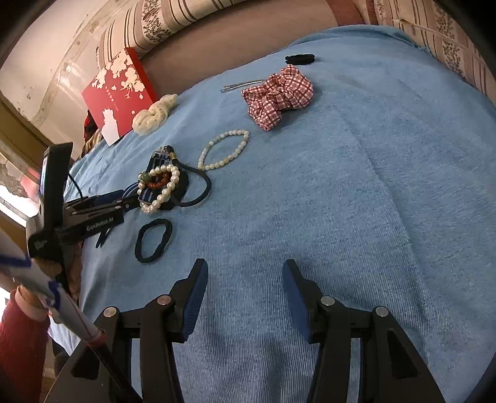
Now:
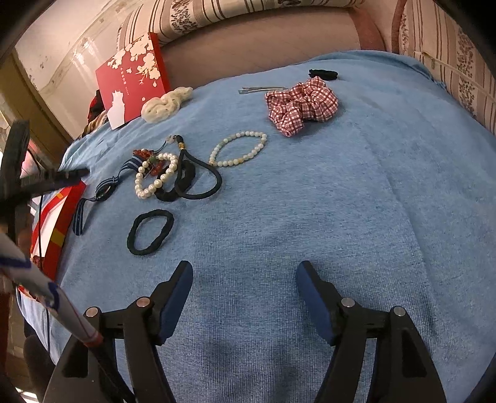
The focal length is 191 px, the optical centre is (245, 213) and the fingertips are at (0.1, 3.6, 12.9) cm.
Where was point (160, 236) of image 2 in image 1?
[162, 242]
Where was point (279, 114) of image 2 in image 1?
[256, 110]
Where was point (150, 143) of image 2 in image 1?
[144, 156]
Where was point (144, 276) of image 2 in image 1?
[153, 280]
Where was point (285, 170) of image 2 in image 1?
[268, 164]
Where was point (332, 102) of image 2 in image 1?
[306, 88]
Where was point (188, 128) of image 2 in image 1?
[177, 135]
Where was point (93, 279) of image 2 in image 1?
[110, 289]
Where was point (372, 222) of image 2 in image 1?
[354, 206]
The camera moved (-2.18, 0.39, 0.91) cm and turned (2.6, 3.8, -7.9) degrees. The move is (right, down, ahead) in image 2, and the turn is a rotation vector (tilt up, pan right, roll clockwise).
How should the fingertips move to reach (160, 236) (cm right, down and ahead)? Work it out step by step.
Same point in image 1: (162, 242)
Lens distortion: too large to triangulate
Estimated depth ≈ 16.0 cm
Right of the camera ≈ -7.6 cm
Down from the camera ≈ 2.1 cm
From the fingertips = (right, down, depth) − fingertips = (-7.6, 2.1, 16.0) − (0.1, 3.6, 12.9) = (-7.7, -1.5, 3.1) cm
If I closed now, would that point be between the fingertips? no
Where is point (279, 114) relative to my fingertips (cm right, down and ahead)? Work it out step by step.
Same point in image 1: (256, 110)
Lens distortion: noticeable, but triangulation still works here
Corrected for the turn = (256, 110) rotated by (-2.6, -3.8, 7.9) degrees = (256, 123)
Disparity in x = 256 − 279 = -23 px
Pixels from centre = 256 − 245 = 11 px
Depth = (focal length × move right − pixels from centre × move ahead) / disparity = (191 × (-2.18) − 11 × 0.91) / (-23) = (-416.38 − 10.01) / (-23) = -426.39 / (-23) = 18.5 cm
Right of the camera ≈ 3.7 cm
Down from the camera ≈ -10.7 cm
From the fingertips = (right, down, depth) − fingertips = (3.7, -10.7, 18.5) − (0.1, 3.6, 12.9) = (3.6, -14.3, 5.6) cm
If I closed now, would that point be between the fingertips? no
